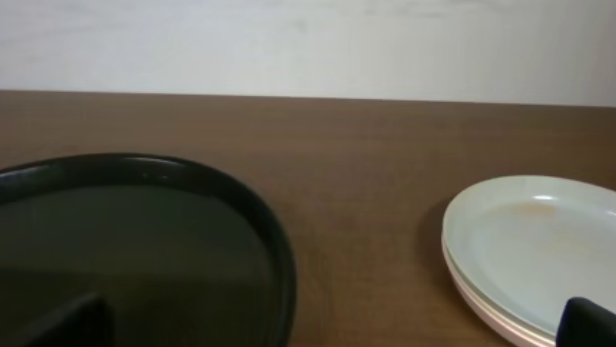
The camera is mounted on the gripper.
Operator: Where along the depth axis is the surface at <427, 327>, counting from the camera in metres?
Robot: 0.304 m
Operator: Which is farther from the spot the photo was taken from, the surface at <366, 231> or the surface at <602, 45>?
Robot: The surface at <602, 45>
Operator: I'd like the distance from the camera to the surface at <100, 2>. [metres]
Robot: 0.609 m
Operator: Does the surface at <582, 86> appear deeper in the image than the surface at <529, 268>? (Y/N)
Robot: Y
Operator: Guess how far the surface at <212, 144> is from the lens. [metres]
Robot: 0.534 m
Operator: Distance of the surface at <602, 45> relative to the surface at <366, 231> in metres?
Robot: 0.418 m
